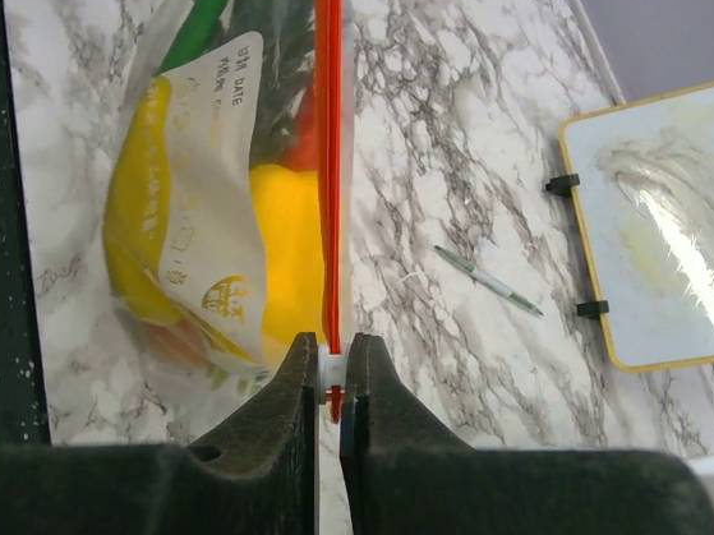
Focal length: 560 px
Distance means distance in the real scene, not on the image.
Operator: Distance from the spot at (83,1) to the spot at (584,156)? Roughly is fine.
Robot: 52 cm
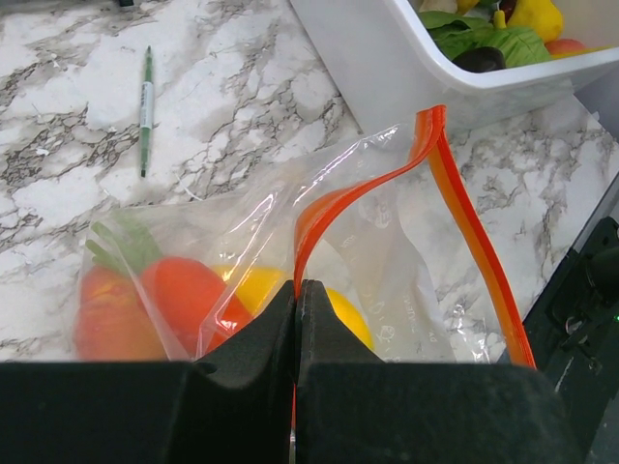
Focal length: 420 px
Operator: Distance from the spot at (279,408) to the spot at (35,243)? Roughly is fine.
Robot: 30 cm
